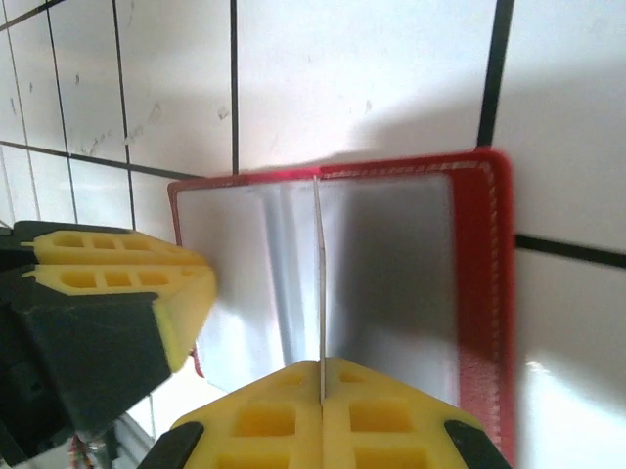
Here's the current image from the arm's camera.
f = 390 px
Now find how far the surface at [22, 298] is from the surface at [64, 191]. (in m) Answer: 0.24 m
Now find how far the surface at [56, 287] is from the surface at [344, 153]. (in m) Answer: 0.10 m
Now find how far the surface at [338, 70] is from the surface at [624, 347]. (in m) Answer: 0.11 m
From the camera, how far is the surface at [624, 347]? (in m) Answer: 0.09 m
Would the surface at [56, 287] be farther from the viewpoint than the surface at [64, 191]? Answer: no
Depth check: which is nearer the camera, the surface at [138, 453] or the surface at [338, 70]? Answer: the surface at [338, 70]
